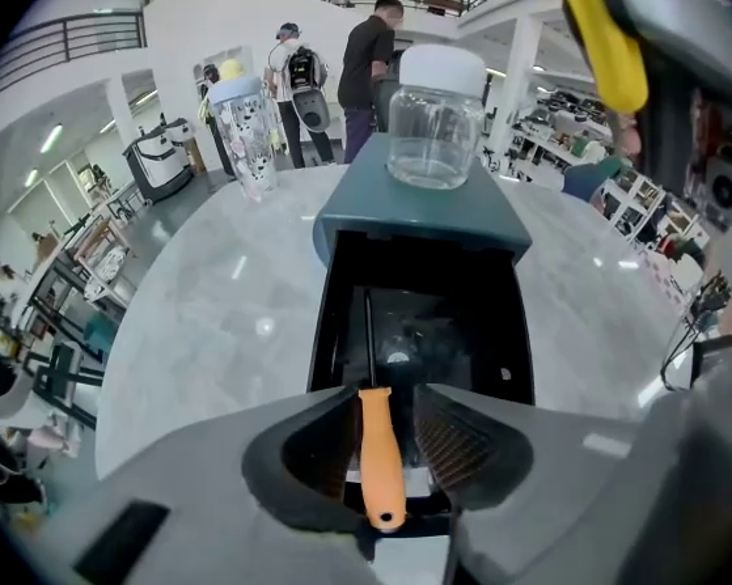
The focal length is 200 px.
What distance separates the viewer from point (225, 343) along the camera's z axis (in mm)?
183

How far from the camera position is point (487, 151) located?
1.687 m

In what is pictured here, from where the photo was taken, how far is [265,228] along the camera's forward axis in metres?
0.288

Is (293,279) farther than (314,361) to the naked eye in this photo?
Yes

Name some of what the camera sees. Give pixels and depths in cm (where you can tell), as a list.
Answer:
- white cap (443,70)
- open black box (337,293)
- orange-handled screwdriver (383,458): 10.3 cm

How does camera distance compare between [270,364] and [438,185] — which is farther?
[270,364]

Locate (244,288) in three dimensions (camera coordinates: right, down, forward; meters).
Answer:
(-0.148, -0.004, 0.223)

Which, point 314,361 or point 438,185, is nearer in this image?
point 314,361

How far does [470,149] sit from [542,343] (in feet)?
0.687

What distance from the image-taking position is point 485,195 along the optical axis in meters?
0.142

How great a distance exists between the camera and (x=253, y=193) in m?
0.308

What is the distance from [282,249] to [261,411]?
22.6cm

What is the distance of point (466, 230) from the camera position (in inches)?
4.63

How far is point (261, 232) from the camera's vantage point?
0.928 feet

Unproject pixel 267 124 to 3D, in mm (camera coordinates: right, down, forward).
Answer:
(-165, -268, 246)

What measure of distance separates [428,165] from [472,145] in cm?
4.1

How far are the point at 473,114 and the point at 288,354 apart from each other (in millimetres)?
249

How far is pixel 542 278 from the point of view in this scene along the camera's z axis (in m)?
0.218
